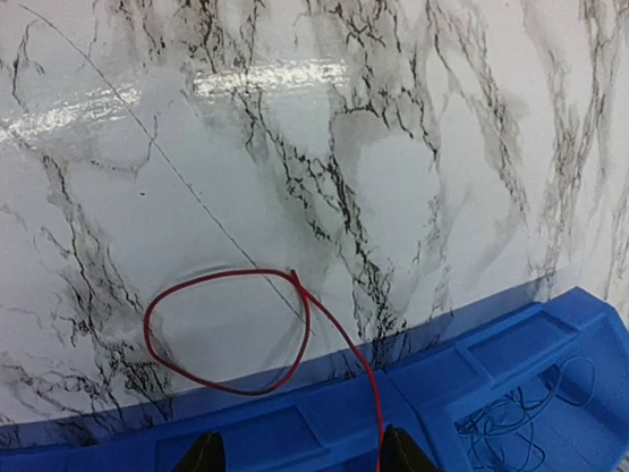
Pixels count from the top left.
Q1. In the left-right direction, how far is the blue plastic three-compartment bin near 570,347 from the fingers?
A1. Right by 14.8 cm.

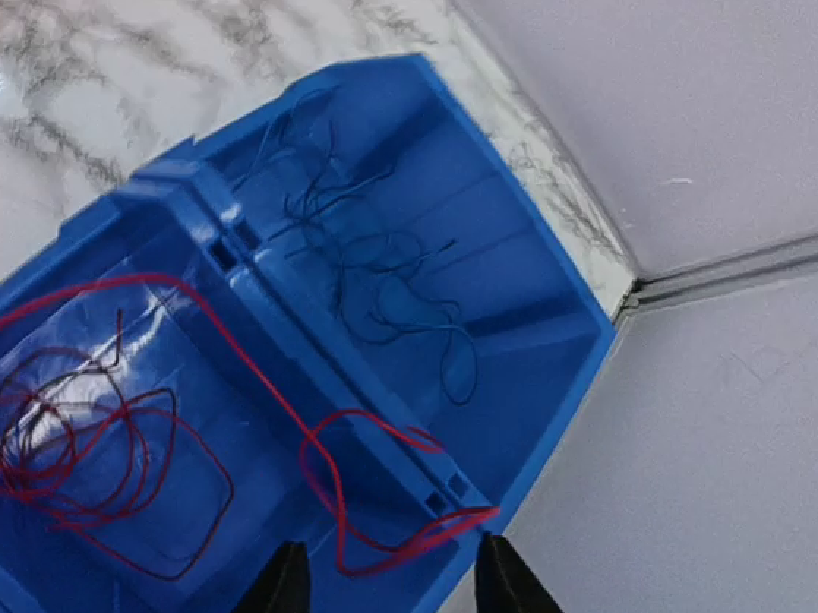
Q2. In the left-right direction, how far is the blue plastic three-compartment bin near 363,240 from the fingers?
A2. Left by 1.7 cm.

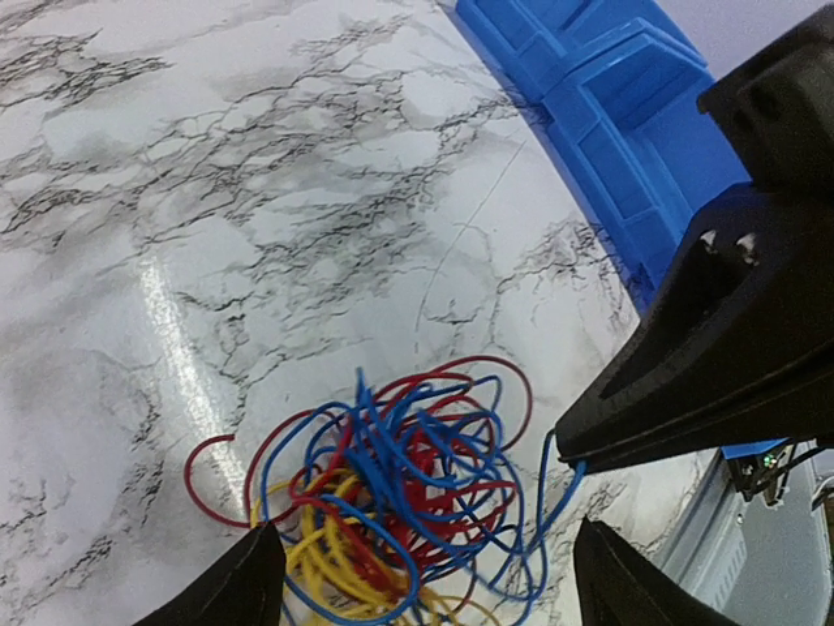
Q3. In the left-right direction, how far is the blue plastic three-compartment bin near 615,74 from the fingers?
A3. Right by 13.9 cm.

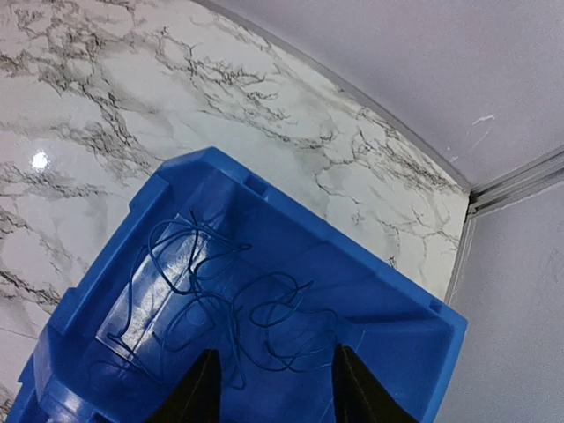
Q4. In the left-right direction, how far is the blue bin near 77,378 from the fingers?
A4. Left by 9.5 cm.

